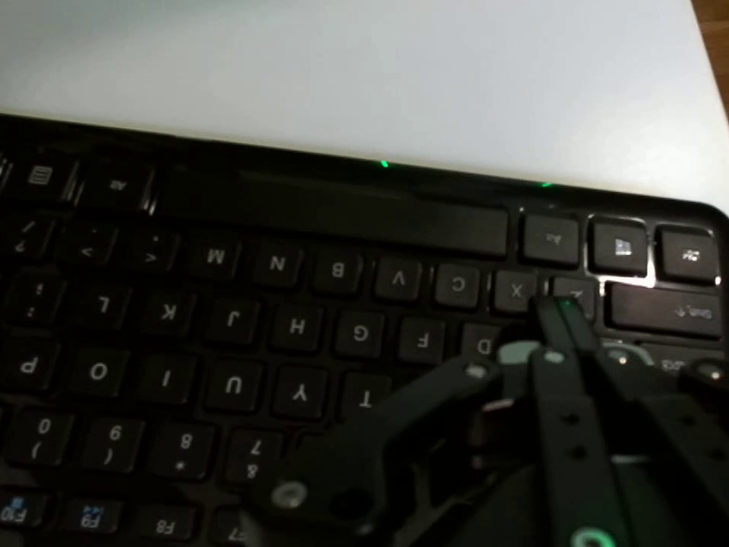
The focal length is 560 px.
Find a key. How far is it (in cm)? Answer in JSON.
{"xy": [40, 426], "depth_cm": 15.1}
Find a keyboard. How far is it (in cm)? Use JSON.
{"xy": [216, 287], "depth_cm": 17.0}
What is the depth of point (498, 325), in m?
0.17
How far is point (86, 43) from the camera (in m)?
0.21
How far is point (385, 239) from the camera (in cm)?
17.9
